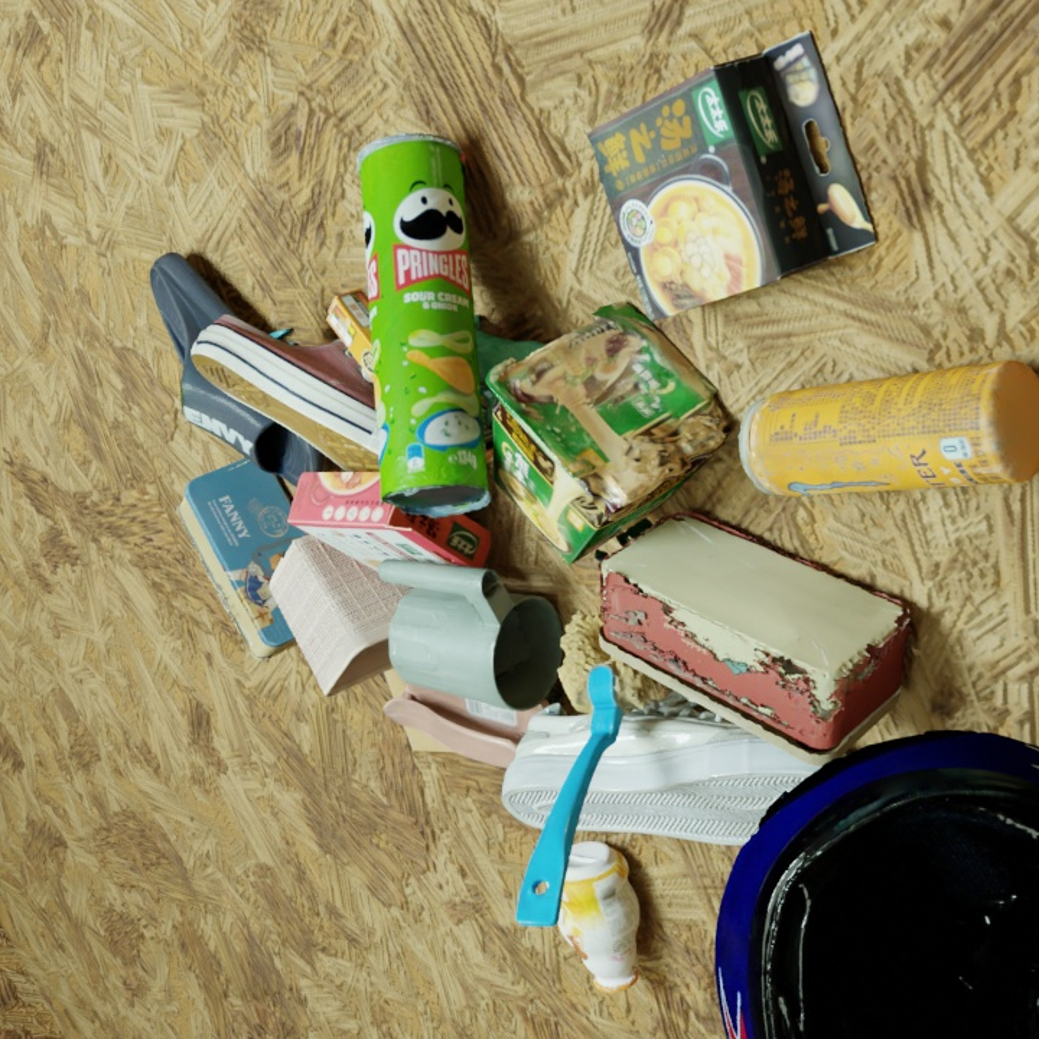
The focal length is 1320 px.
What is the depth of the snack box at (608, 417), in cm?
80.9
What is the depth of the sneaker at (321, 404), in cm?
98.6
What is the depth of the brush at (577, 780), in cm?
81.4
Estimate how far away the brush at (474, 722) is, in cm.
101.7
